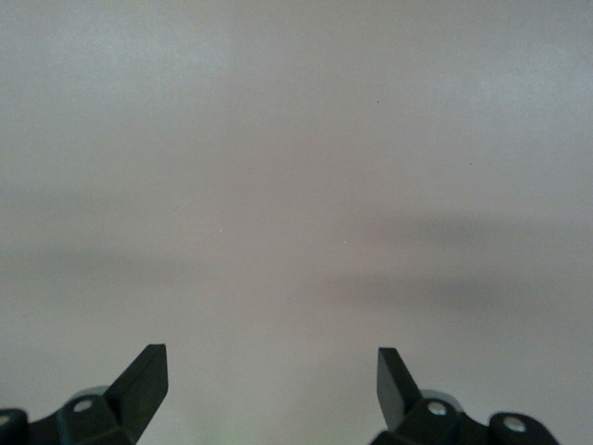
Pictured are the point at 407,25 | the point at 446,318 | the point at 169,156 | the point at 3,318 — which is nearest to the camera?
the point at 407,25

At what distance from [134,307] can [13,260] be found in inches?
6.77

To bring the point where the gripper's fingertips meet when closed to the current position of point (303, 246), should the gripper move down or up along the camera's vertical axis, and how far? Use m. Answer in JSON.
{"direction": "up", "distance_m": 0.032}

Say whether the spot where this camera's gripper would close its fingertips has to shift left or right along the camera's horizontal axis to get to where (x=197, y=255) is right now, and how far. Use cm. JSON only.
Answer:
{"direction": "left", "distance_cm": 12.0}

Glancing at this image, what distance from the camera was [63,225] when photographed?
0.461 m

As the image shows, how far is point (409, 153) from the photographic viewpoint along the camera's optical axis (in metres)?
0.419

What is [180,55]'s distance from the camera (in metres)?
0.401

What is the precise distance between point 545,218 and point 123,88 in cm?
52.5

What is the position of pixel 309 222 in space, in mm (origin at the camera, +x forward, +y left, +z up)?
(446, -13, 1)

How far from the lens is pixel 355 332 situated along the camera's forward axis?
482 mm

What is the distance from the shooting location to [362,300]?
1.542 feet

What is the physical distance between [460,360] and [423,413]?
0.445 meters

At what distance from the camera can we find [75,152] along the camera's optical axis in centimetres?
43.5

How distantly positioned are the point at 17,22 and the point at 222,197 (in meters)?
0.297

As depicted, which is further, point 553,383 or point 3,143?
point 553,383

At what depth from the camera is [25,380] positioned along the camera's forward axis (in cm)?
52.7

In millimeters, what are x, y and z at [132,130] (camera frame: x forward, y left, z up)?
(425, 199, 112)

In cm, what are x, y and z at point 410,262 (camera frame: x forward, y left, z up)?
(45.4, -14.1, -4.9)

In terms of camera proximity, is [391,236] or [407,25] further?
[391,236]

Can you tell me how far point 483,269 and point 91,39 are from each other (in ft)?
1.772

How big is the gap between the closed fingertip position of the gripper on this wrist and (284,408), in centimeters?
41.4

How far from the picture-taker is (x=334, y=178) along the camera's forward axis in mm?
430

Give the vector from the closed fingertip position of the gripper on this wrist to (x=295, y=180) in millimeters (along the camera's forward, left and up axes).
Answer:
(269, -6, 112)

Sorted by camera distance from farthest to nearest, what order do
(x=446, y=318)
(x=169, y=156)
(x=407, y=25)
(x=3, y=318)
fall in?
1. (x=3, y=318)
2. (x=446, y=318)
3. (x=169, y=156)
4. (x=407, y=25)

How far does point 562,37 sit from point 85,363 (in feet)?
2.391

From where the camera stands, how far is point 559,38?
0.381 metres

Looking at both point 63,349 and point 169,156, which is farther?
point 63,349
